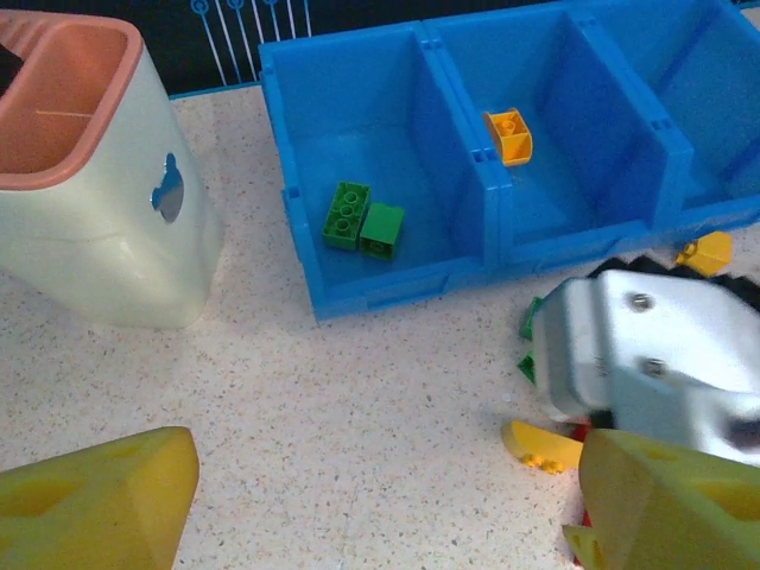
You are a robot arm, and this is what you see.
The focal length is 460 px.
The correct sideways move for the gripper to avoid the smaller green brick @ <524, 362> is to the left.
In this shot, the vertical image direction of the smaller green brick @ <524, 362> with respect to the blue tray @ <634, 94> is down.
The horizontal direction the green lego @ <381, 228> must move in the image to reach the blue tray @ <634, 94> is right.
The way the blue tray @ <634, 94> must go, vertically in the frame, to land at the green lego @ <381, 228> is down.
